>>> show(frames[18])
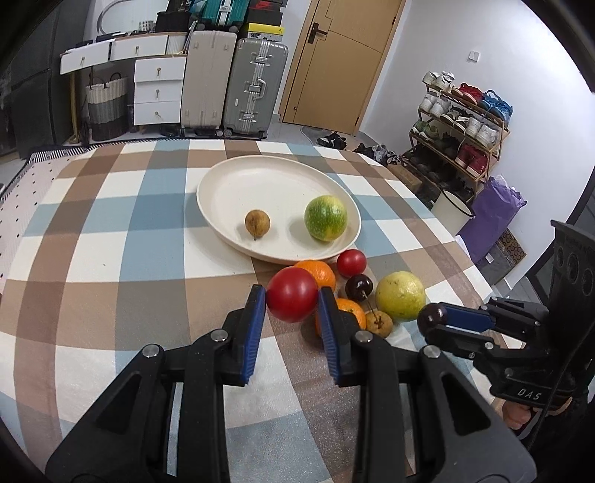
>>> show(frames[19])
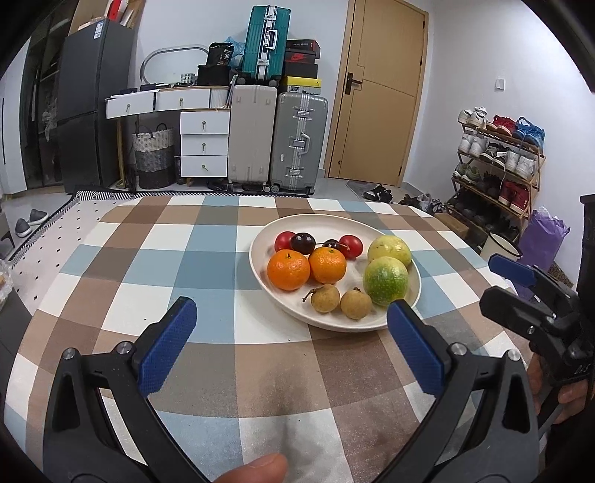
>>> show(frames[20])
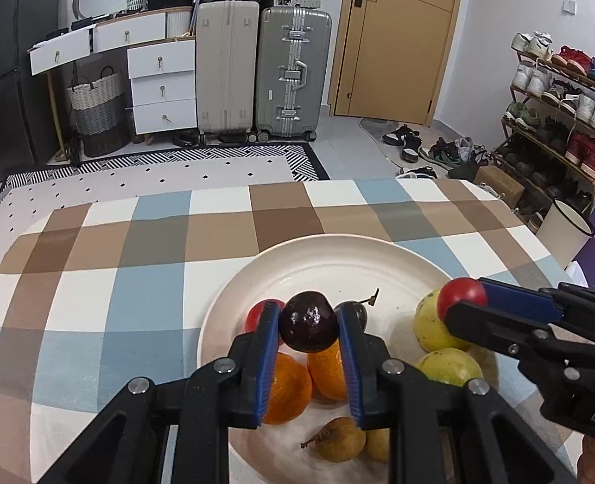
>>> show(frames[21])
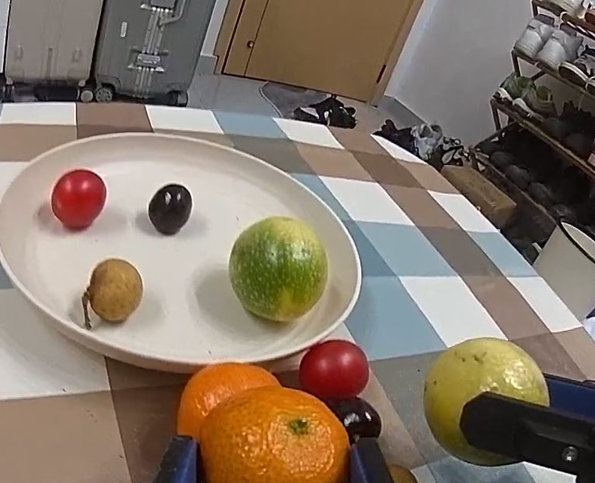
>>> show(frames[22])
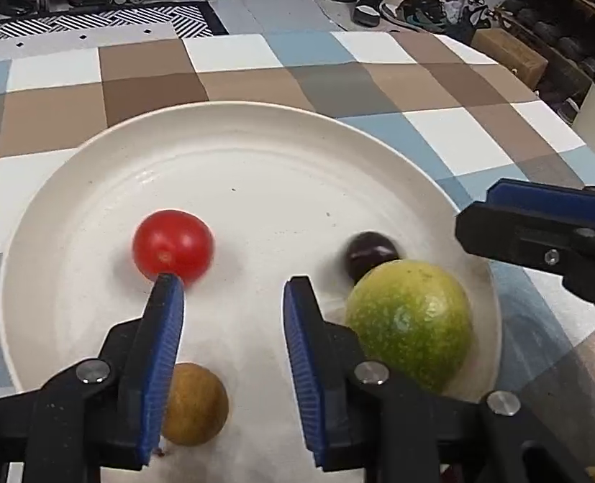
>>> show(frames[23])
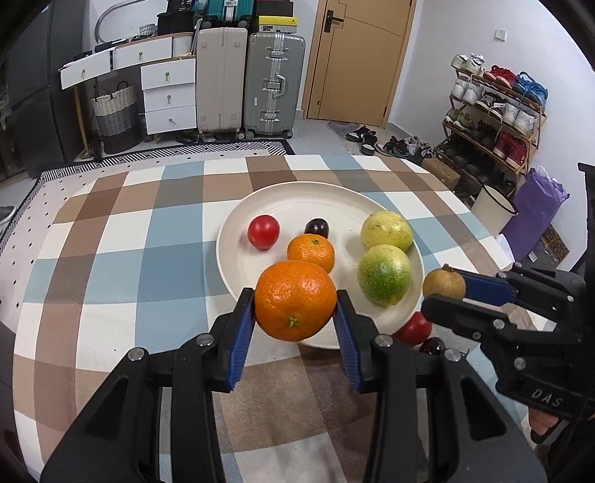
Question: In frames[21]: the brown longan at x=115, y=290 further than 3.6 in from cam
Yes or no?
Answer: Yes

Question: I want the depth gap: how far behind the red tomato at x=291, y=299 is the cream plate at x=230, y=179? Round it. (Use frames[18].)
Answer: 7 in

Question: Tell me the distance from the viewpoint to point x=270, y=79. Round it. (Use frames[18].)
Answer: 51 in

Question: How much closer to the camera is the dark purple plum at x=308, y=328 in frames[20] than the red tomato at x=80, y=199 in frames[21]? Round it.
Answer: 5 in

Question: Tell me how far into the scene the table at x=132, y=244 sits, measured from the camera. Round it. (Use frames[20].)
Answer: 9 in

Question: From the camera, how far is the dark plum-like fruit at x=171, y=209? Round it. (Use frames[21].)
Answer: 10 in

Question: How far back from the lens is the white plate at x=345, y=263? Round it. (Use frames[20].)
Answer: 9 in

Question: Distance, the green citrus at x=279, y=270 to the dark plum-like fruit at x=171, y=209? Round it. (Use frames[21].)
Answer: 3 in

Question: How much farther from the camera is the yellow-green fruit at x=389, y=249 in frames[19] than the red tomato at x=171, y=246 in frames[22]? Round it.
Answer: 4 in

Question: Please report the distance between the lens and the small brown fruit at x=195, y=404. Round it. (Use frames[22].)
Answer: 5 in

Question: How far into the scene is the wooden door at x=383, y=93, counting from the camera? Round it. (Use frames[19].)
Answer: 74 in

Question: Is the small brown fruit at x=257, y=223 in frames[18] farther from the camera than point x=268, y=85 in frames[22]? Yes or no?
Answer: No

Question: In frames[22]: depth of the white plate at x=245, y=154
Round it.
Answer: 9 in

